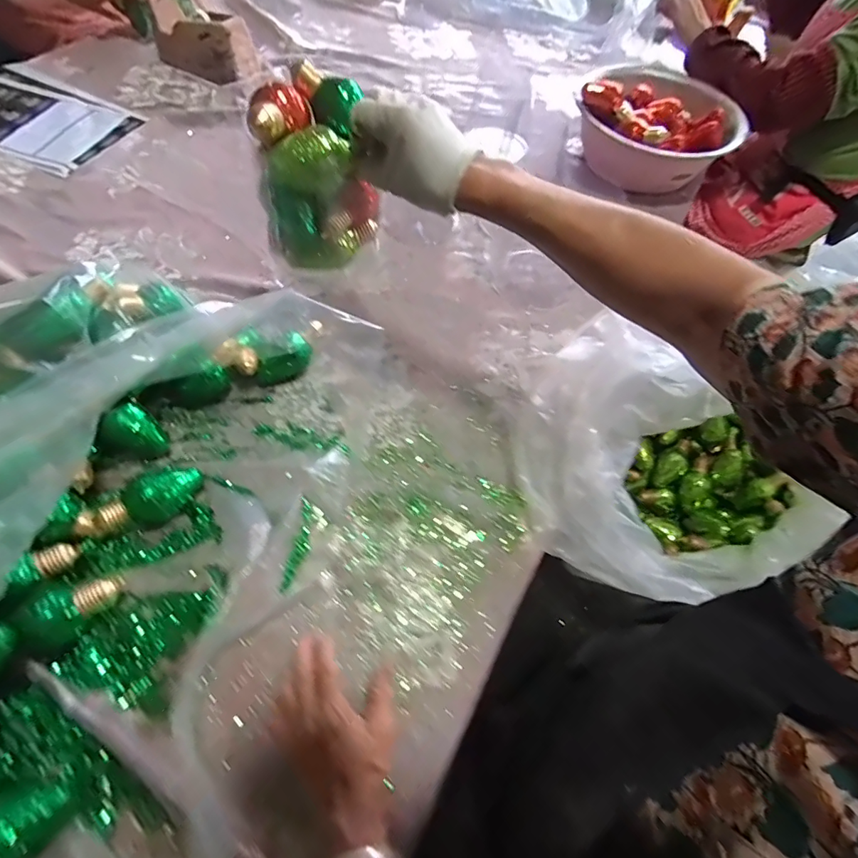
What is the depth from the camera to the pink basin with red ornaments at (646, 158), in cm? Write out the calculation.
Edges: (580, 130), (749, 129)
Real span across the view ≈ 30.0 cm
Apparent span = sqrt((749 - 580)^2 + (130 - 129)^2) = 169 px
Focal length ≈ 460 px
Depth = focal length * real span / apparent span = 460 * 30.0 / 169 = 81.7 cm
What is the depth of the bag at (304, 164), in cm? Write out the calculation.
Edges: (298, 62), (331, 270)
Real span across the view ≈ 20.3 cm
Apparent span = sqrt((331 - 298)^2 + (270 - 62)^2) = 211 px
Depth = focal length * real span / apparent span = 460 * 20.3 / 211 = 44.3 cm
